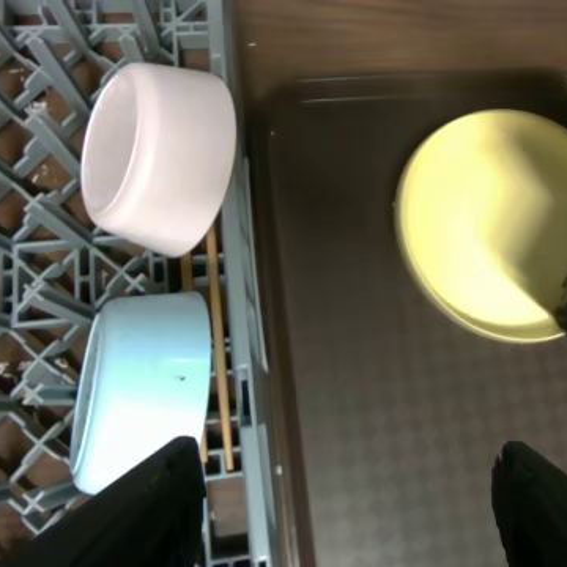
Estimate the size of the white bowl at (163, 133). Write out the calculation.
Physical size ≈ 10.2 cm
Edges: (138, 243), (177, 68)
Size in pixels = √((177 − 138)² + (243 − 68)²) = 179 px
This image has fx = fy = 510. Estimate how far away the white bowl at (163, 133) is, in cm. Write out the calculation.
Depth = focal length × physical size ÷ size in pixels = 510 × 10.2 ÷ 179 = 29.1 cm
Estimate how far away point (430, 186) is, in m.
0.405
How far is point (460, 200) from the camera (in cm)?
40.9
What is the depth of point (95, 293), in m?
0.347
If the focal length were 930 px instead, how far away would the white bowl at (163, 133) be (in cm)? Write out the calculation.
Depth = focal length × physical size ÷ size in pixels = 930 × 10.2 ÷ 179 = 53.0 cm
